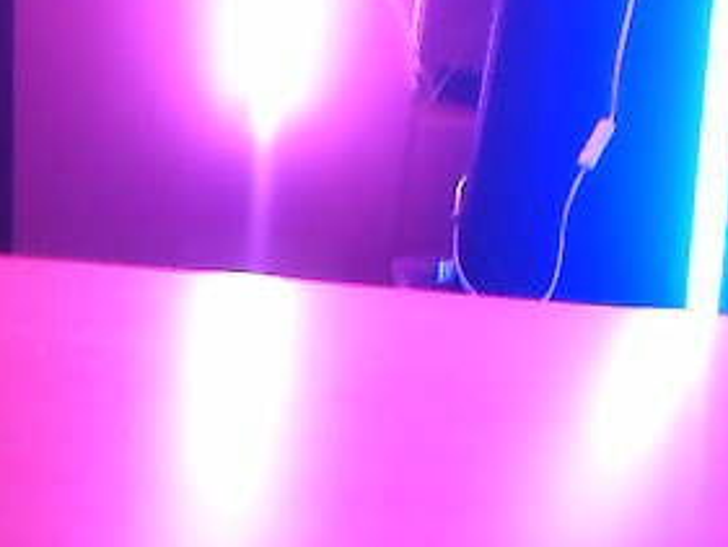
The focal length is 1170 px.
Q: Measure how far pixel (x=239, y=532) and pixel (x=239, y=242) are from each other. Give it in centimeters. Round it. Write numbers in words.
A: one hundred four centimetres
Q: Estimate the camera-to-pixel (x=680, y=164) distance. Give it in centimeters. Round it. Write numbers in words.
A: one hundred forty-nine centimetres
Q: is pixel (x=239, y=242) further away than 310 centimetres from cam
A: no
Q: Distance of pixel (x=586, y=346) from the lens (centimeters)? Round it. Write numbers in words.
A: ninety-three centimetres
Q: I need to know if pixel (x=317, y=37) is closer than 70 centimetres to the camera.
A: no
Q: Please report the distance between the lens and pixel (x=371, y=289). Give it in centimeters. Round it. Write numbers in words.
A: one hundred centimetres
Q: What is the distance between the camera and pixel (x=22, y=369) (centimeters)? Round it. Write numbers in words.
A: seventy-seven centimetres
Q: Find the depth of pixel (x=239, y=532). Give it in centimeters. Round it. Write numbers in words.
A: sixty-two centimetres
